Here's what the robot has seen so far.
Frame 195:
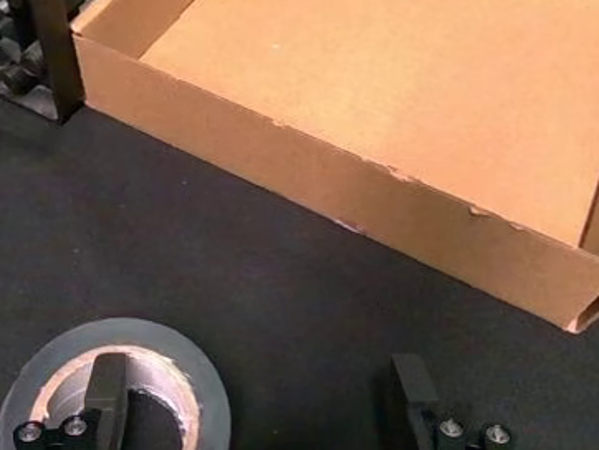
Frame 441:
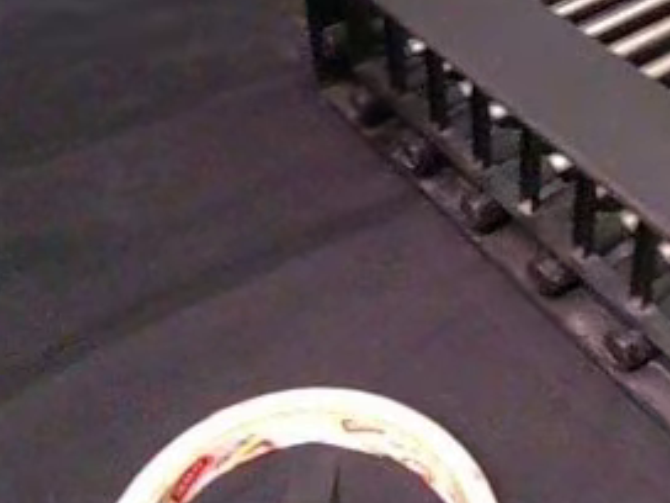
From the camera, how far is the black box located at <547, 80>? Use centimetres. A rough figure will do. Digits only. 21
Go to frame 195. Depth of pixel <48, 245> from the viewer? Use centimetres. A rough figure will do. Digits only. 22
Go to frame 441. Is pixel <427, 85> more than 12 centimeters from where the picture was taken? Yes
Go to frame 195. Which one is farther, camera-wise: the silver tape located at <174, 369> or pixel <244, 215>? pixel <244, 215>
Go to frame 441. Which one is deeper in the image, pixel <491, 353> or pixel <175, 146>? pixel <175, 146>
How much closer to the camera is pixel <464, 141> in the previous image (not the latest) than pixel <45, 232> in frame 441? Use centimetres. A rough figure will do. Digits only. 7
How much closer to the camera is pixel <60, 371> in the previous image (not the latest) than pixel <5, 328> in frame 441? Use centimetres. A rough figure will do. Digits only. 13
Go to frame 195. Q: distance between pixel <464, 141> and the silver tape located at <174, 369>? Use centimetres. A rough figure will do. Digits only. 15
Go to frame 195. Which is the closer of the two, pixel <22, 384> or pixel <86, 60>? pixel <22, 384>
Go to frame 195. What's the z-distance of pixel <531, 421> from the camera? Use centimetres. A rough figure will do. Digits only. 20
